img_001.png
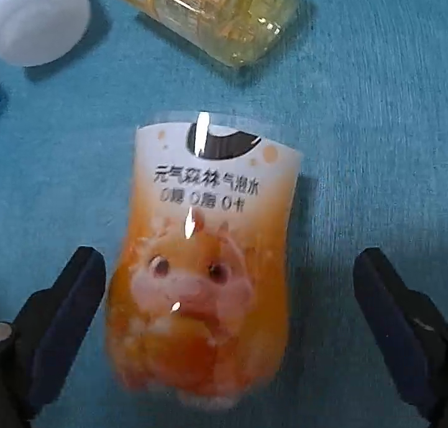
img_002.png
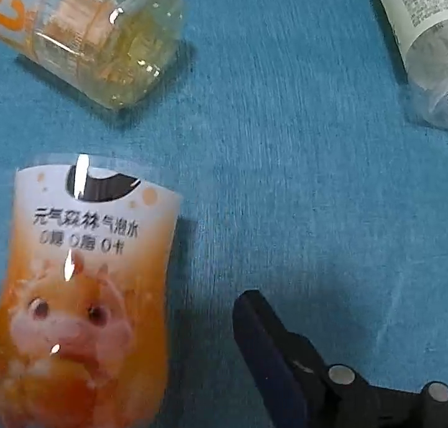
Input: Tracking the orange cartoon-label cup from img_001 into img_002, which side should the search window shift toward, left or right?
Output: left
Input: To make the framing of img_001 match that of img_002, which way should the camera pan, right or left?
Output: right
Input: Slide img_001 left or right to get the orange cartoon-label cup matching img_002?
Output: left
